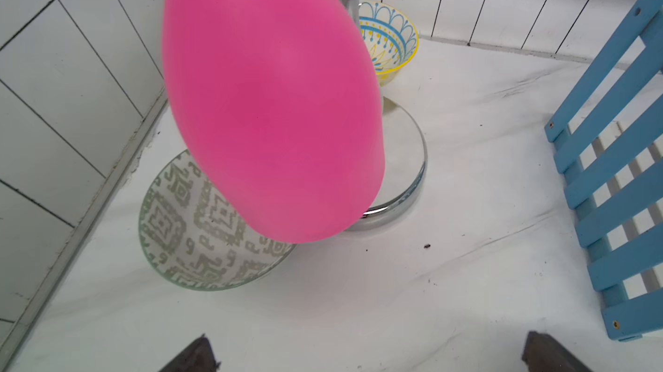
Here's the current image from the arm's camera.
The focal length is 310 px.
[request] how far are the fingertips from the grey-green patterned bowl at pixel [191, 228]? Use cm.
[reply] 20.0 cm.
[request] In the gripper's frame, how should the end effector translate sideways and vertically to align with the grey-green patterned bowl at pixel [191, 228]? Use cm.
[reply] Left 13.4 cm and down 5.9 cm.
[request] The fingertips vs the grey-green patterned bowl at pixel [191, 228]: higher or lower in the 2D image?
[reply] Lower.
